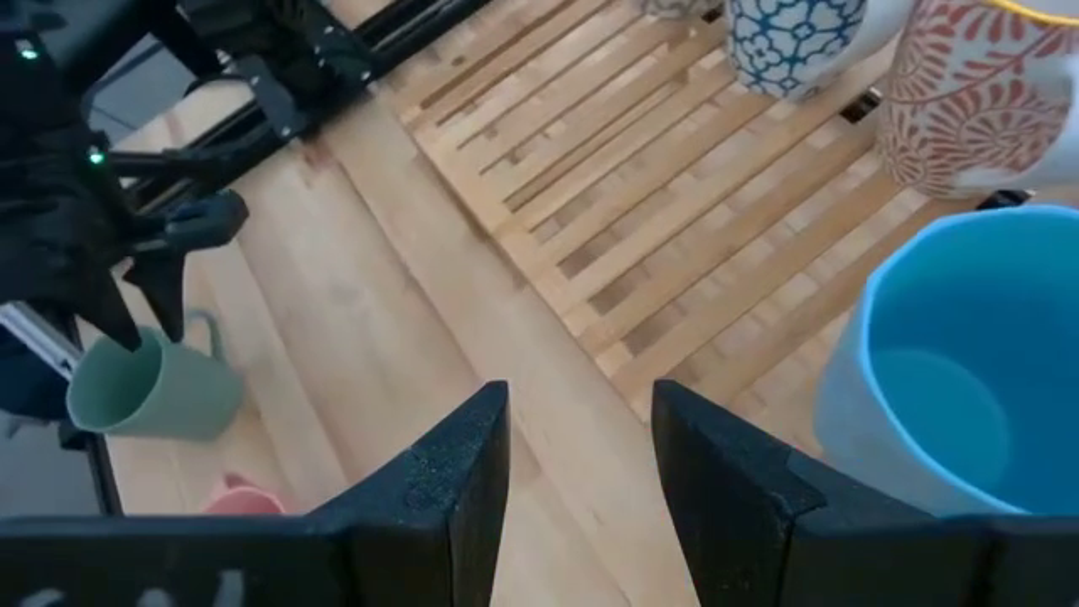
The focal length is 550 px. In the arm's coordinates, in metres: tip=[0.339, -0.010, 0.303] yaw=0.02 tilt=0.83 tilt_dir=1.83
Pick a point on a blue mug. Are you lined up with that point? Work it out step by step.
Blue mug: pixel (961, 388)
Spot straight below the gripper: (645, 488)
Gap right in the picture ≈ 0.129 m
Gap up in the picture ≈ 0.032 m
Picture right, in the arm's axes = (cos(yaw), sin(yaw)) = (cos(0.02), sin(0.02)) = (1.000, 0.020)
Picture up, in the arm's axes = (-sin(yaw), cos(yaw)) = (-0.020, 1.000)
Move = gap right · picture right + gap up · picture up = 0.129 · (1.000, 0.020) + 0.032 · (-0.020, 1.000) = (0.128, 0.035) m
New position = tip + move = (0.339, -0.010) + (0.128, 0.035) = (0.467, 0.025) m
Distance to move = √(0.128² + 0.035²) = 0.133 m
Lined up (within 0.02 m)? 0.133 ≥ 0.02, so no
